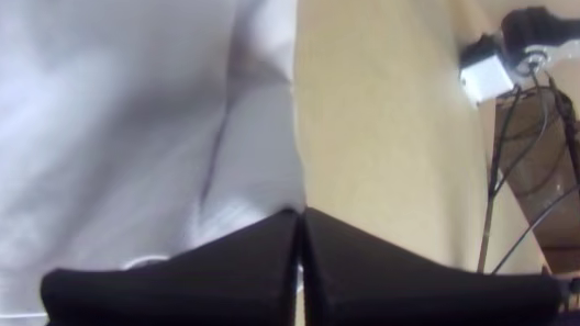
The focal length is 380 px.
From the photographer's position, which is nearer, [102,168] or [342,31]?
[102,168]

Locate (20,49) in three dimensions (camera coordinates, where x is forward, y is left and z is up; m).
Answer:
(0.159, 0.146, 0.056)

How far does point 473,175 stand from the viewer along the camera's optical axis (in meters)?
0.425

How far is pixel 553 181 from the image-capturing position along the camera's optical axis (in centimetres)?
73.3

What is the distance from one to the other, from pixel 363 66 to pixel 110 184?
9.53 inches

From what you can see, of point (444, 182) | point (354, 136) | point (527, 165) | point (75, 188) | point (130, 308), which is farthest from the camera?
point (527, 165)

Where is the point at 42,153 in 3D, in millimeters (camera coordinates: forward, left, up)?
(169, 130, 2)

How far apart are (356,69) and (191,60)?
165 millimetres

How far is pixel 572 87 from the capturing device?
92.4 cm

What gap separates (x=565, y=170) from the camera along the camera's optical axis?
28.36 inches

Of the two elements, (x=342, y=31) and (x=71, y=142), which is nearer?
(x=71, y=142)

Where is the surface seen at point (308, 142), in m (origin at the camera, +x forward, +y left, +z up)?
(0.266, -0.013, 0.015)

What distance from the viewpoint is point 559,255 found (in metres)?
0.704

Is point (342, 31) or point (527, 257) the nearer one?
point (342, 31)

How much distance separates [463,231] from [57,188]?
37.1 cm

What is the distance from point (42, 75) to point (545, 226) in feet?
3.120

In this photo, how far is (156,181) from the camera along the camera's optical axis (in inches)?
7.57

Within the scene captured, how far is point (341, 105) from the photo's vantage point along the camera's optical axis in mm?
299

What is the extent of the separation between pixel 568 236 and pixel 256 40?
0.848m

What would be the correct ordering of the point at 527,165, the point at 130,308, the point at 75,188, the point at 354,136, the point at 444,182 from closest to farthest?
the point at 130,308
the point at 75,188
the point at 354,136
the point at 444,182
the point at 527,165

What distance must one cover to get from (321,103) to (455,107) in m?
0.241

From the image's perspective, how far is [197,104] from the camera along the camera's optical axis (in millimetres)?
214

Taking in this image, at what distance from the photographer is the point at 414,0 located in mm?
457
